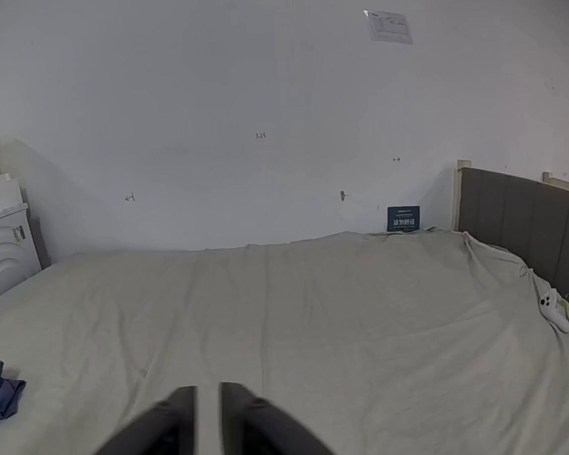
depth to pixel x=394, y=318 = 61.3 centimeters
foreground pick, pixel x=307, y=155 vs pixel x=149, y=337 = pixel x=149, y=337
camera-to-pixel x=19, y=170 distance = 108.0 centimeters
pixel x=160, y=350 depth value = 50.2 centimeters
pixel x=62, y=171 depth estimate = 112.5 centimeters
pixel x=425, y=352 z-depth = 49.1 centimeters
